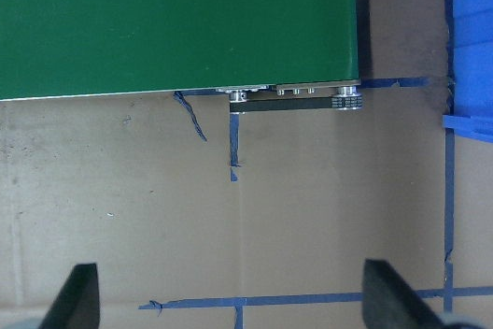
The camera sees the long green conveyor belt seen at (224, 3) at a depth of 39.9 centimeters.
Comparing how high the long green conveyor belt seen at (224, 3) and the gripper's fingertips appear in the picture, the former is higher.
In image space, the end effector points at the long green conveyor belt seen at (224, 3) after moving up.
